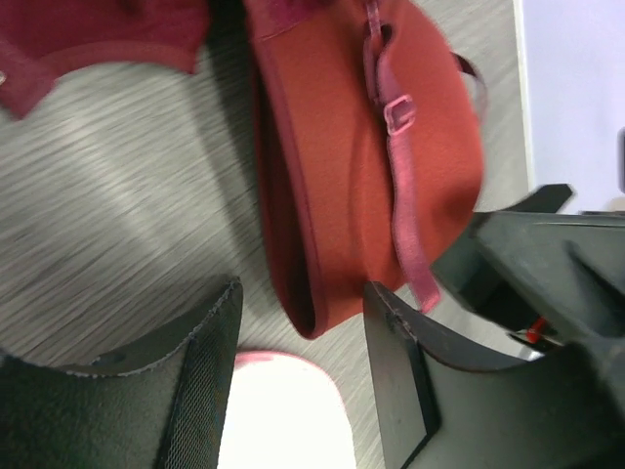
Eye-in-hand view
Between the spot at <305, 303> and the spot at <372, 359>, the object deeper in the scene is the spot at <305, 303>.
Of the spot at <331, 338> and the spot at <582, 322>, the one in front from the camera's view is the spot at <582, 322>.
Relative to the camera, the spot at <441, 123> sits at a depth of 147 mm.
Along the camera's viewing axis, the spot at <370, 308> is 121 mm out.
The photo places the spot at <55, 326> at a depth of 110 mm.
